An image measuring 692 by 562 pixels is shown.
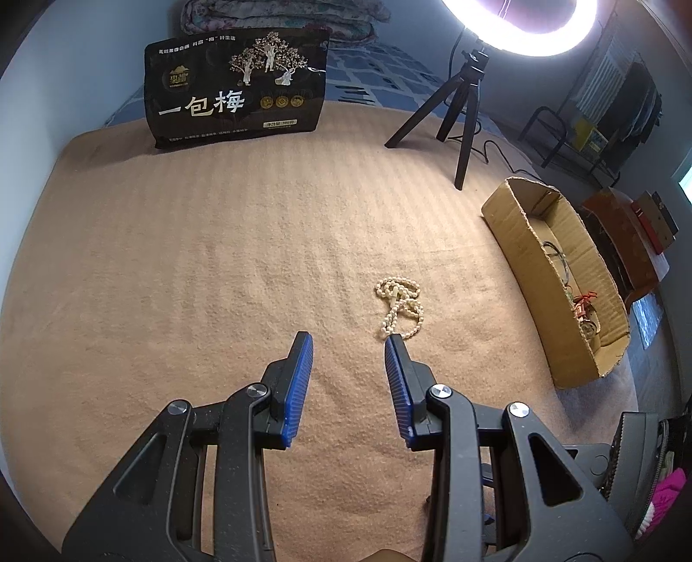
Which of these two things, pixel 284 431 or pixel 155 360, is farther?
pixel 155 360

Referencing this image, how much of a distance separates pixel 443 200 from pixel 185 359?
0.327m

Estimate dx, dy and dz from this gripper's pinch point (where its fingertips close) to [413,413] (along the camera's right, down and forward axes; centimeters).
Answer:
(2.0, 0.8, -5.9)

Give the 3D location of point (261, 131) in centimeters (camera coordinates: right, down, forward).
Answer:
(-11.5, -19.0, 30.9)

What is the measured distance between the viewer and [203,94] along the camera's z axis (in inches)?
9.18

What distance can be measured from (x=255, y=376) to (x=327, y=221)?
0.518ft

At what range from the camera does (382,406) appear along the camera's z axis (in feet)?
0.581

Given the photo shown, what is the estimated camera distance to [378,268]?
24.0 cm

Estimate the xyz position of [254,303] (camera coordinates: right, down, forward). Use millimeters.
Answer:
(-73, 24, 199)

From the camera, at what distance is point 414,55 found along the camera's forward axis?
115.5cm

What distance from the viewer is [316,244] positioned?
0.789ft

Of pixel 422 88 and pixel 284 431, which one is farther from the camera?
pixel 422 88

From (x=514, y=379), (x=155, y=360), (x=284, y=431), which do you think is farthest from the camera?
(x=514, y=379)

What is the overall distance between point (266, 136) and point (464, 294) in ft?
1.037

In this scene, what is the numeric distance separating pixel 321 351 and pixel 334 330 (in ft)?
0.065

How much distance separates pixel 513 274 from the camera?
0.901ft

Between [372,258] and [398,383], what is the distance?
163 mm

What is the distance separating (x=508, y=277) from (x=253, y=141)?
36.2cm

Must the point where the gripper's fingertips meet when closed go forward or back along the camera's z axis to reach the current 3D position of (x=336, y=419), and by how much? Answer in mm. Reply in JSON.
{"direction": "forward", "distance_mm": 36}

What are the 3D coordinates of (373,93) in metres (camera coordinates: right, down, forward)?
(0.061, -0.407, 0.505)

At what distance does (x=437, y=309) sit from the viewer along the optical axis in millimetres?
231

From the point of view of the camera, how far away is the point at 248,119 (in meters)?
0.284

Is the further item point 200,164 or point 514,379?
point 200,164

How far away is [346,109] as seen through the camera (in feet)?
1.298

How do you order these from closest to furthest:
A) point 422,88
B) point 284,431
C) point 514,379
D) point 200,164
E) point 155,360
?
point 284,431
point 155,360
point 514,379
point 200,164
point 422,88

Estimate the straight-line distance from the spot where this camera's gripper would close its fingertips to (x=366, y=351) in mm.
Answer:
73

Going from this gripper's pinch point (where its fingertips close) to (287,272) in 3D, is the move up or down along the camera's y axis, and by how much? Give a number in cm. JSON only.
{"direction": "up", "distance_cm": 3.5}
